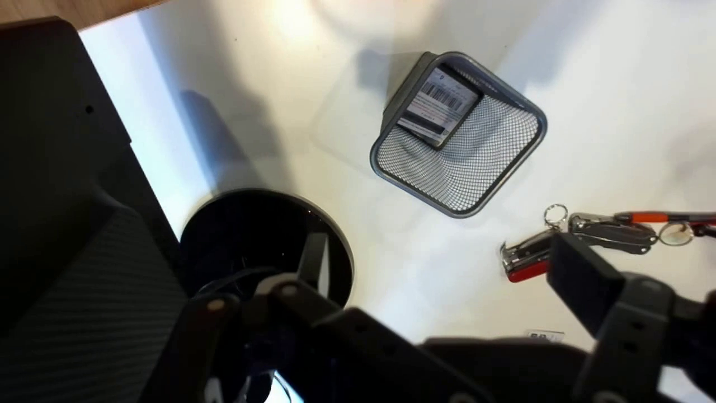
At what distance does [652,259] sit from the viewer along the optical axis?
468 mm

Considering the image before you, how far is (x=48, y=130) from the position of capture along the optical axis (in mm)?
222

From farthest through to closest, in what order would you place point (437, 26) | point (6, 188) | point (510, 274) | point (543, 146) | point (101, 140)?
point (510, 274) → point (543, 146) → point (437, 26) → point (101, 140) → point (6, 188)

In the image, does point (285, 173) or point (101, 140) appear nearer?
point (101, 140)

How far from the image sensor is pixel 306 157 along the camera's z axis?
41.1cm

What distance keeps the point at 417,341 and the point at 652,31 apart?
1.359 feet

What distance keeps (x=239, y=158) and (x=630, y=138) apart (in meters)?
0.38

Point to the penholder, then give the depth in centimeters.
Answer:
(461, 213), 31.7 centimeters

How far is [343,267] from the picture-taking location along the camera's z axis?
0.46m

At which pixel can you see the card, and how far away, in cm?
(445, 104), 36.5 cm

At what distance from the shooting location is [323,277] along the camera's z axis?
137mm

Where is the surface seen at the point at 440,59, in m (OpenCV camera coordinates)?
(0.052, -0.095, 0.267)

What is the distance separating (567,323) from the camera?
1.698 ft

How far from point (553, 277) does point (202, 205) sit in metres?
0.37

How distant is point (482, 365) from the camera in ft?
0.29

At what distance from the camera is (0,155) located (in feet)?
0.63

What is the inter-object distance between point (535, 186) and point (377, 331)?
1.250 ft

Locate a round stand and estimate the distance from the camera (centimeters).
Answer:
(263, 235), 43.5 centimeters

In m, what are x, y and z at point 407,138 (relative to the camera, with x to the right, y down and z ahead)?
(0.045, -0.062, 0.387)

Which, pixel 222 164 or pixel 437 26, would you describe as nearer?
pixel 437 26
